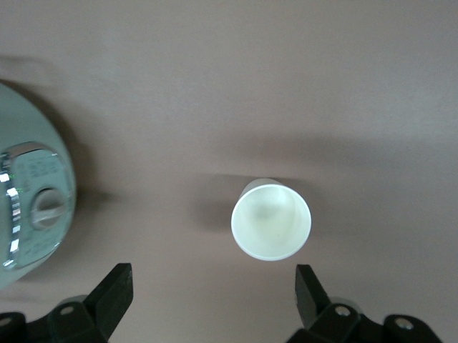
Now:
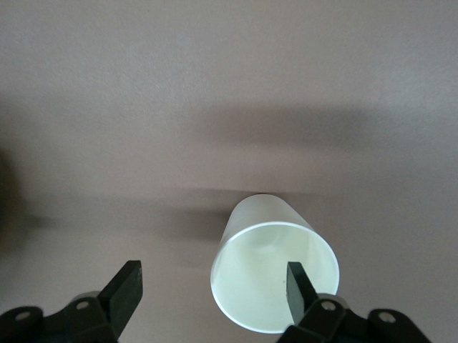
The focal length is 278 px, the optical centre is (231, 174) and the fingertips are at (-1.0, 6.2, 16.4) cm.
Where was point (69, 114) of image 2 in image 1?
[134, 122]
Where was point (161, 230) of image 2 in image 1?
[192, 204]
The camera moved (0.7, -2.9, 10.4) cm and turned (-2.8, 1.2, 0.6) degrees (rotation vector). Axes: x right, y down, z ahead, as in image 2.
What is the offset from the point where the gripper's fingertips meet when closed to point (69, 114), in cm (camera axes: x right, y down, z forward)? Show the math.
Same point in image 1: (134, 122)
Lens distortion: small
With the camera's turn undone = (134, 122) rotated by (2.8, -1.2, -0.6) degrees = (126, 108)
Shift in x = 126 - 69 = 57 px
Pixels from centre = 126 - 231 = -105 px
Depth = (focal length * move right - pixels from centre * move ahead) / shift = (278 * 0.7 - (-105) * 10.4) / 57 = (194.6 - (-1092)) / 57 = 1286.6 / 57 = 22.6 cm
Right of the camera = (x - centre x) * depth / focal length = (69 - 231) * 22.6 / 278 = -13.2 cm
Down from the camera = (y - centre y) * depth / focal length = (114 - 174) * 22.6 / 278 = -4.9 cm
Offset = (right, down, depth) - fingertips = (-13.2, -4.9, 22.6) - (-1.0, 6.2, 16.4) = (-12.2, -11.1, 6.2) cm
Would the fingertips close on that exact spot? no
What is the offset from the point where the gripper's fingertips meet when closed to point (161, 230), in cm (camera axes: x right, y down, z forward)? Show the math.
Same point in image 1: (192, 204)
Lens distortion: small
With the camera's turn undone = (192, 204) rotated by (2.8, -1.2, -0.6) degrees = (186, 191)
Shift in y = 191 - 230 = -39 px
Pixels from centre = 191 - 174 = 17 px
Depth = (focal length * move down - pixels from centre * move ahead) / shift = (278 * (-2.9) - 17 * 10.4) / (-39) = (-806.2 - 176.8) / (-39) = -983 / (-39) = 25.2 cm
Right of the camera = (x - centre x) * depth / focal length = (161 - 231) * 25.2 / 278 = -6.3 cm
Down from the camera = (y - centre y) * depth / focal length = (230 - 174) * 25.2 / 278 = 5.1 cm
Offset = (right, down, depth) - fingertips = (-6.3, 5.1, 25.2) - (-1.0, 6.2, 16.4) = (-5.3, -1.1, 8.8) cm
Would the fingertips close on that exact spot? no
